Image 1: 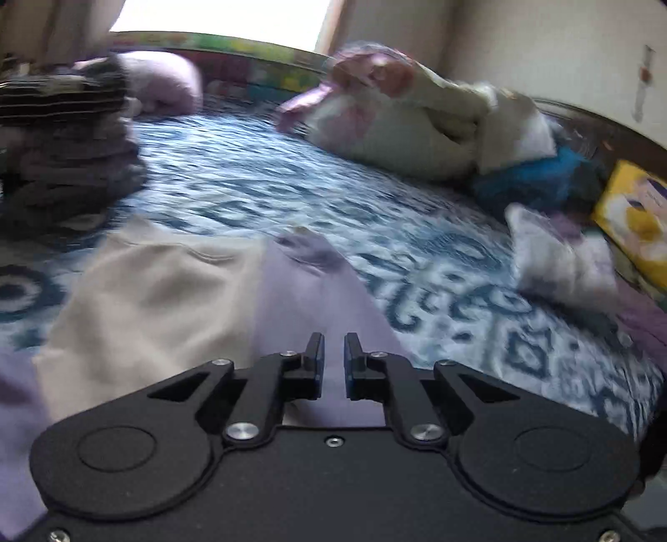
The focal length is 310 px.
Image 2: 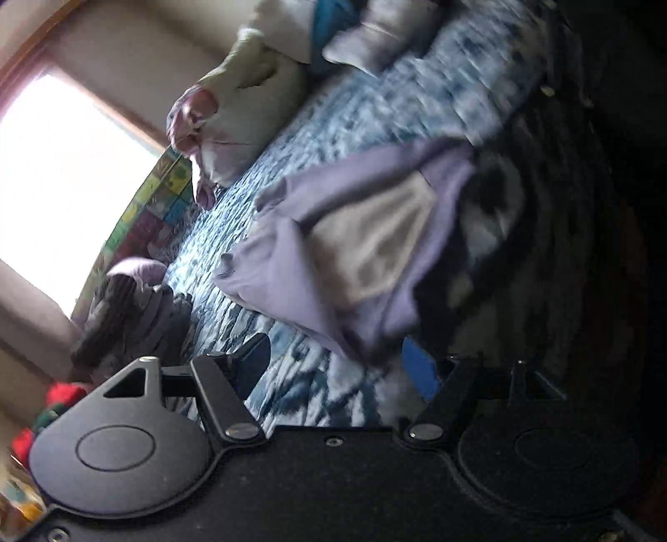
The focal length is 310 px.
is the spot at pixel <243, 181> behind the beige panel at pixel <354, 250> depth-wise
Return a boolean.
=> true
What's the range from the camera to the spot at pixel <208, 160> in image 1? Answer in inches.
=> 23.1 inches
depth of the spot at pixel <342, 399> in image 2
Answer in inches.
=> 7.1 inches
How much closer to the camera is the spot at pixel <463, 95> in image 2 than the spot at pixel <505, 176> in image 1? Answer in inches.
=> 23.6 inches
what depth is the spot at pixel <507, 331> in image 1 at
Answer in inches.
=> 13.1 inches
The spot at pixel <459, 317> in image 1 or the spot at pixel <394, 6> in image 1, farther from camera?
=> the spot at pixel <394, 6> in image 1
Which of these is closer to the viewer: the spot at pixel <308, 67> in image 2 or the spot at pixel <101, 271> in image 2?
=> the spot at pixel <308, 67> in image 2
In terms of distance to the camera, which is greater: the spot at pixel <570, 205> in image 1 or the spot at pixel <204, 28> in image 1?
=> the spot at pixel <204, 28> in image 1
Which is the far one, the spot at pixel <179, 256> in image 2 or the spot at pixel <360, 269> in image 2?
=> the spot at pixel <179, 256> in image 2
